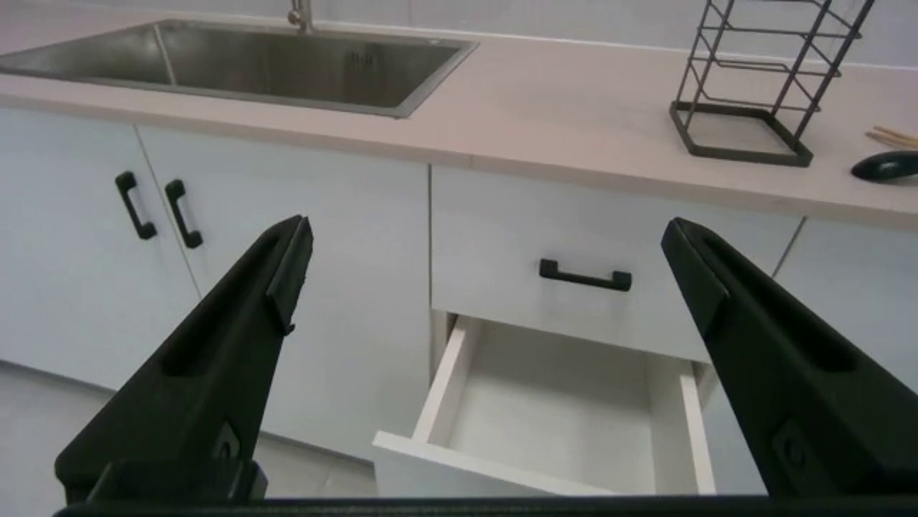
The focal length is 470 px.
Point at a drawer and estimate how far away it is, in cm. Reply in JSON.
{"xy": [562, 415], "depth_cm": 71.2}
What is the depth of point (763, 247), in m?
0.473
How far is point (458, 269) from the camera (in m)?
0.585
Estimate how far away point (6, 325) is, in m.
0.970
